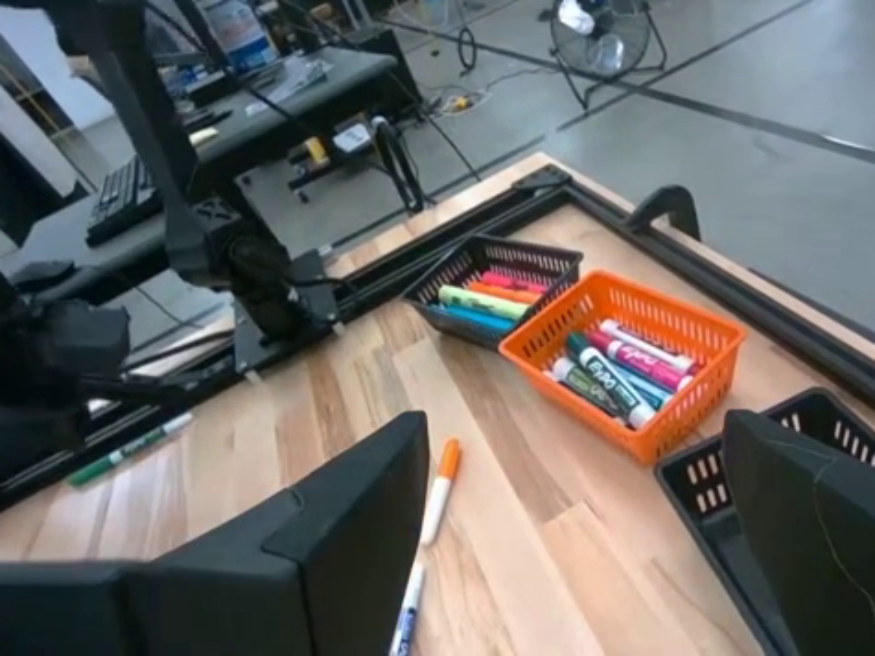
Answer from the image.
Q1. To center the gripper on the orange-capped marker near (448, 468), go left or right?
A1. left

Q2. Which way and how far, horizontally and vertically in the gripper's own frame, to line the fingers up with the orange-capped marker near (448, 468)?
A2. left by 2.5in, then down by 8.1in

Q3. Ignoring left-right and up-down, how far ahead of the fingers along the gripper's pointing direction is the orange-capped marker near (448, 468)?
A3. approx. 11.5in

